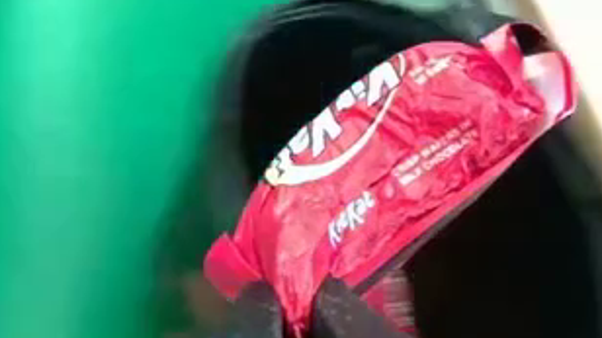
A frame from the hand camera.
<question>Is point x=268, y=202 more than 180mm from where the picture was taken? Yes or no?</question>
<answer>no</answer>
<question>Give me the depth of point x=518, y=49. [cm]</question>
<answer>13.4</answer>
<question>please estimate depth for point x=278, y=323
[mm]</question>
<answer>88</answer>
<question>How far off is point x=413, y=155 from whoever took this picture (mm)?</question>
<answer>116</answer>
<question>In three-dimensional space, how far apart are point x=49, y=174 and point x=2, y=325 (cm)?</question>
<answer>8.0</answer>
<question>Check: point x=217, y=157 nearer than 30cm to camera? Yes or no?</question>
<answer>yes</answer>
